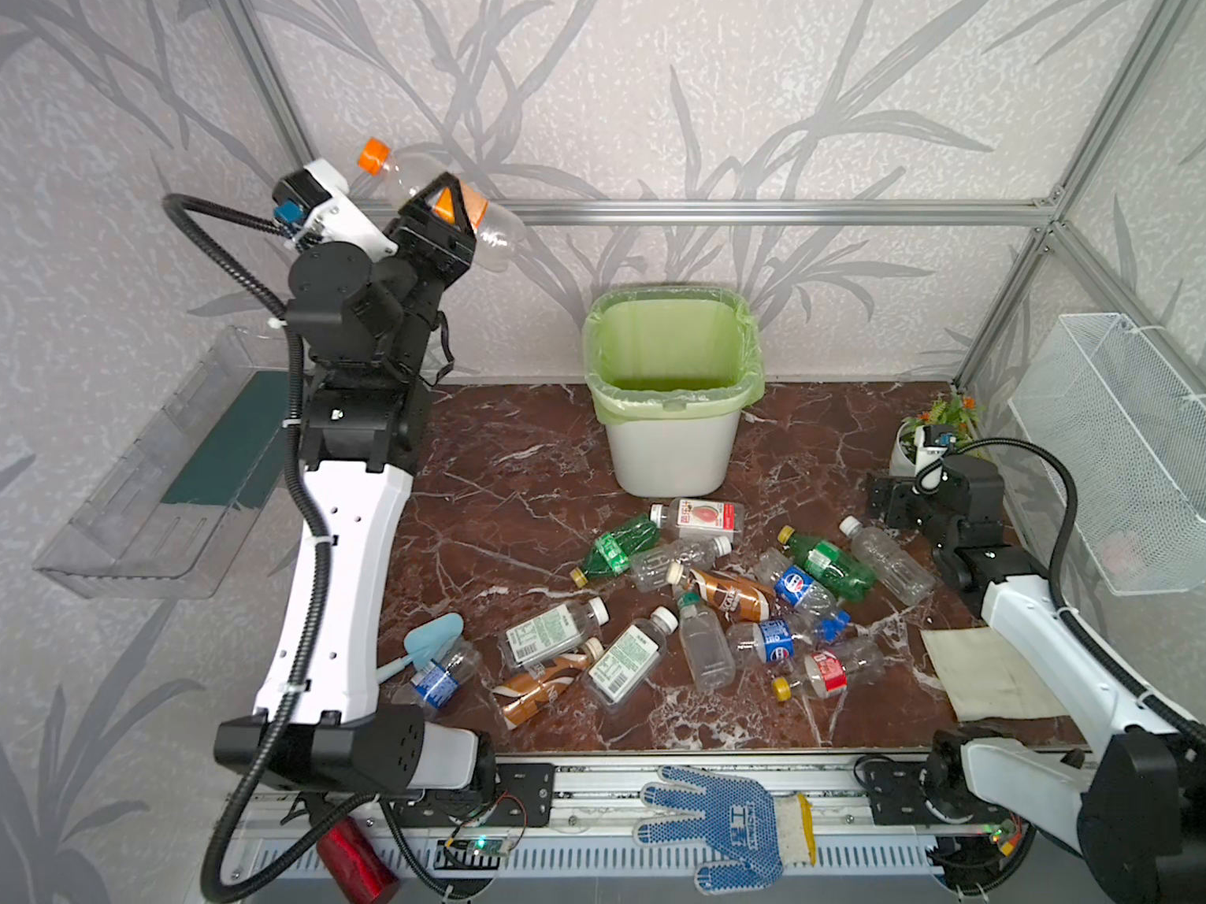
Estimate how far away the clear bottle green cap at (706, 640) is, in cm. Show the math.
Real size ≈ 14.5 cm
Edge pixels: (690, 590), (721, 690)
Size in pixels = sqrt((721 - 690)^2 + (690 - 590)^2) = 105 px
Focal length ≈ 580 px
Distance = focal length * real size / size in pixels = 580 * 14.5 / 105 = 80.1 cm
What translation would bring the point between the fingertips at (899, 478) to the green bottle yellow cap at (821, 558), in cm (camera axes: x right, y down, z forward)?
-10.4, 13.1, 5.1
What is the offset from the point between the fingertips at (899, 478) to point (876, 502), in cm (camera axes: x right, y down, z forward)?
-6.2, 2.6, -7.4
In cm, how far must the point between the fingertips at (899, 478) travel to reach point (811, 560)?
18.7
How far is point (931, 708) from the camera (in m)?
0.824
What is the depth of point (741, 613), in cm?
87.5
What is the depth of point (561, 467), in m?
1.100
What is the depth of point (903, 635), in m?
0.895
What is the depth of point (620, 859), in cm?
71.1
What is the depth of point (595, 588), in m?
0.944
